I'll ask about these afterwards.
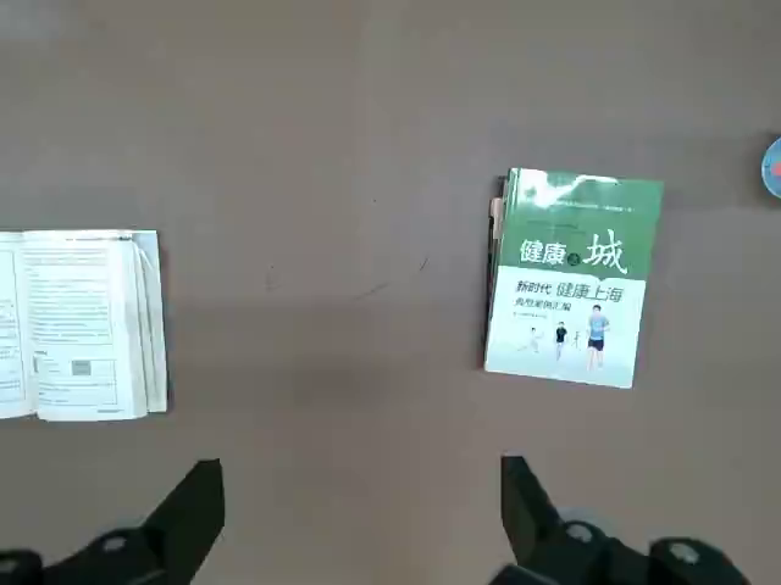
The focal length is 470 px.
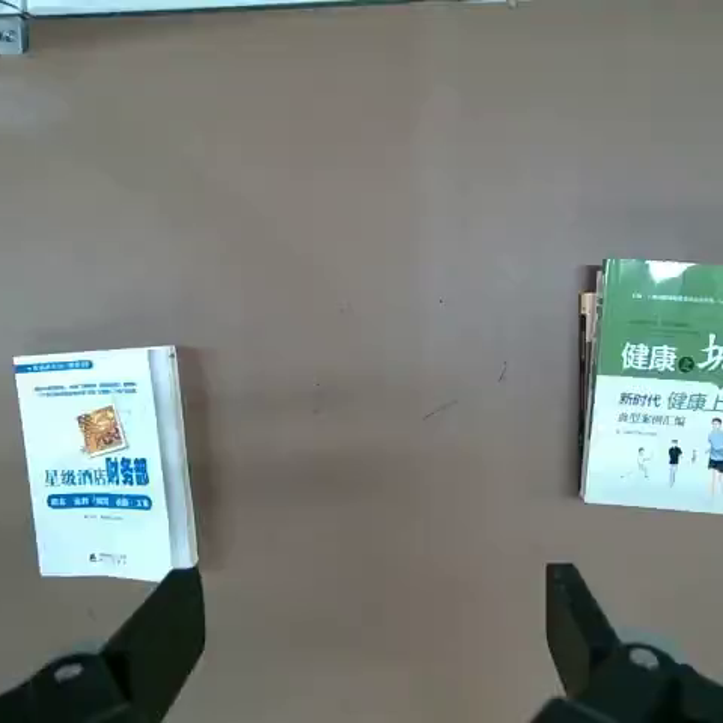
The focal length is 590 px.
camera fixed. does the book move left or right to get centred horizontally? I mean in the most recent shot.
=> Right.
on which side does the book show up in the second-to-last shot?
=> Right.
